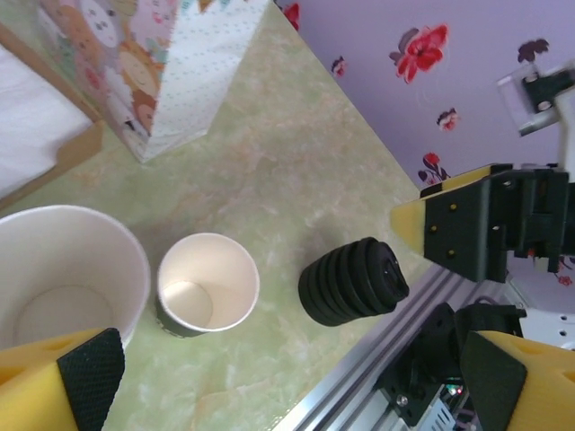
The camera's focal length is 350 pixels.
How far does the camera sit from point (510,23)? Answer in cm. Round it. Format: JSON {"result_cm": 56}
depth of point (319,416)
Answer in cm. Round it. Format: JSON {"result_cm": 40}
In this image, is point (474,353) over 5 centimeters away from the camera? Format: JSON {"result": true}
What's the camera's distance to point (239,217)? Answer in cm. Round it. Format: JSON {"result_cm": 47}
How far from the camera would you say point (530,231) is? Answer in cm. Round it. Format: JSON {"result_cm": 20}
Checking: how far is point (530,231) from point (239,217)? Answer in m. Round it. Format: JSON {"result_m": 0.34}
